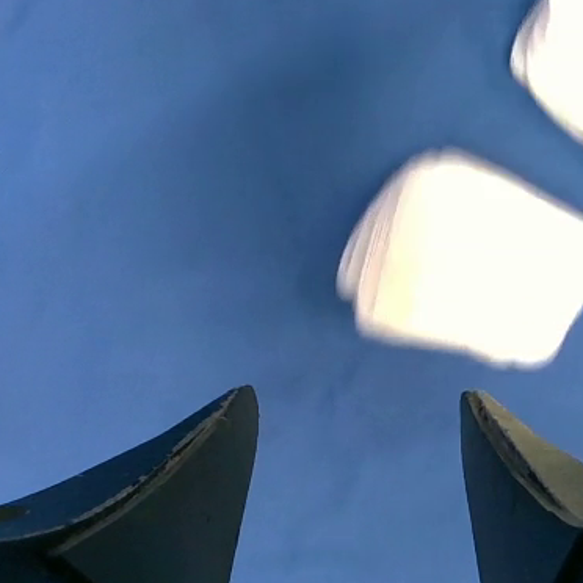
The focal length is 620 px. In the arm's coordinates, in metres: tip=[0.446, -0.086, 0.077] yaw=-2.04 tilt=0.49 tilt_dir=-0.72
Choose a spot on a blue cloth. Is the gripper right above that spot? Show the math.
Blue cloth: pixel (141, 143)
Going straight down, the gripper lands at: (345, 316)
Offset right in the image ≈ -0.056 m
Offset up in the image ≈ 0.055 m
Image right, in the arm's axes = (cos(yaw), sin(yaw)) = (cos(-2.04), sin(-2.04)) = (-0.452, -0.892)
Image up, in the arm's axes = (-sin(yaw), cos(yaw)) = (0.892, -0.452)
Move = offset right × image right + offset up × image up = -0.056 × (-0.452, -0.892) + 0.055 × (0.892, -0.452) = (0.074, 0.025) m
New position = tip + move = (0.446, -0.086) + (0.074, 0.025) = (0.520, -0.061) m
Length of the move = √(0.074² + 0.025²) = 0.078 m
Lined up (within 0.02 m)? 0.078 ≥ 0.02, so no
